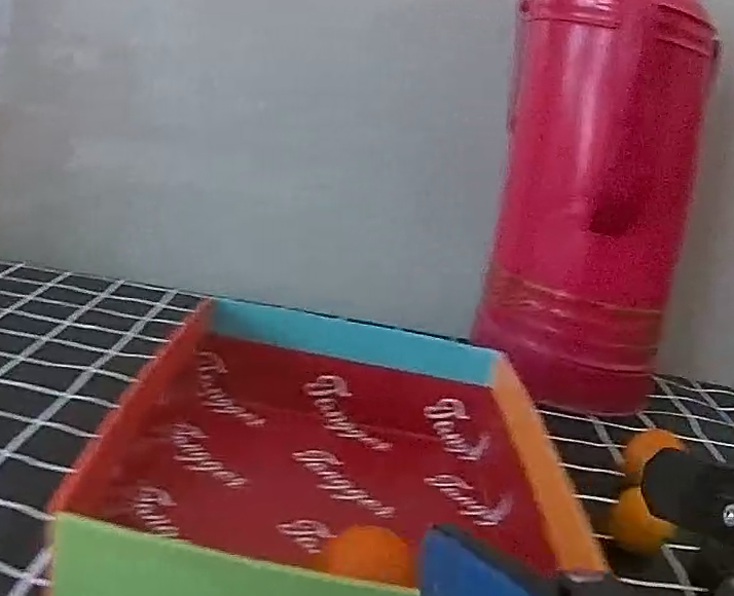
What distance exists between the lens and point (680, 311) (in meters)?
0.66

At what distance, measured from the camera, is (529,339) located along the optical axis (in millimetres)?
531

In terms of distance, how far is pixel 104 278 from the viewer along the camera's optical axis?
24.25 inches

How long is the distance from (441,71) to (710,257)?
29.2 cm

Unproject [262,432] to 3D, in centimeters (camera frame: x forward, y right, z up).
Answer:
(39.2, -5.3, -7.0)

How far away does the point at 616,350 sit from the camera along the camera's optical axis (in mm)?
519

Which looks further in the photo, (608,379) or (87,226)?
(87,226)

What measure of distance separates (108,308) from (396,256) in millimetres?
243

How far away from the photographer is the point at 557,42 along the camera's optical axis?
494 millimetres

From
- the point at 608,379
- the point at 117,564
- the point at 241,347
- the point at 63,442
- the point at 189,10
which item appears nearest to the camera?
the point at 117,564

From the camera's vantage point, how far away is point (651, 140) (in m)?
0.48

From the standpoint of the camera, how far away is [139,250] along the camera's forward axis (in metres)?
0.65

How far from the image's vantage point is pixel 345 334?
1.368 ft

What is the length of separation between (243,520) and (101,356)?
190 millimetres

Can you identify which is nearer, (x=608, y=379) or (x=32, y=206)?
(x=608, y=379)

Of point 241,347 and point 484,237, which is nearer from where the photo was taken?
point 241,347

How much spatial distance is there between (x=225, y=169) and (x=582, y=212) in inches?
11.79

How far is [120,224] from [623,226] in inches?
16.26

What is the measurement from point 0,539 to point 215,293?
1.349 ft

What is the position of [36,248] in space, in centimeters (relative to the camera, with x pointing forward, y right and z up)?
(64.3, -29.4, 4.8)

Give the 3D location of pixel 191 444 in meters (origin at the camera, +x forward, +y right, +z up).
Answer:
(0.360, -0.084, -0.071)

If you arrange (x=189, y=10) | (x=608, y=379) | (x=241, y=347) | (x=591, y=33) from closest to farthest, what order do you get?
(x=241, y=347) < (x=591, y=33) < (x=608, y=379) < (x=189, y=10)

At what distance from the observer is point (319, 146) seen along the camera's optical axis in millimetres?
630
